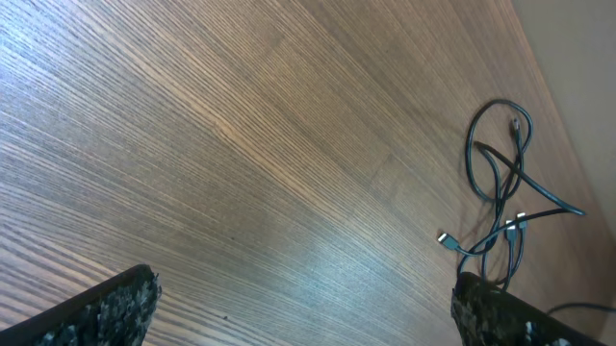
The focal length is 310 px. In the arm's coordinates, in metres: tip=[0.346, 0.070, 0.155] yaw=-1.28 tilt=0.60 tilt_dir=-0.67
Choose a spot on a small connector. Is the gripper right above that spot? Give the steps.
Small connector: pixel (446, 239)
Spot straight below the gripper: (199, 192)
Error right in the image ≈ 0.309 m
Error up in the image ≈ -0.090 m
Image right, in the arm's axes = (cos(yaw), sin(yaw)) = (cos(-1.28), sin(-1.28)) = (0.287, -0.958)
Image up, in the arm's axes = (-sin(yaw), cos(yaw)) = (0.958, 0.287)
Move = error right * image right + error up * image up = 0.309 * (0.287, -0.958) + (-0.090) * (0.958, 0.287) = (0.002, -0.322) m
Target = tip + move = (0.346, 0.070) + (0.002, -0.322) = (0.348, -0.252) m
Length of the move = sqrt(0.002^2 + (-0.322)^2) = 0.322 m
Lined up (within 0.02 m)? 0.322 >= 0.02, so no
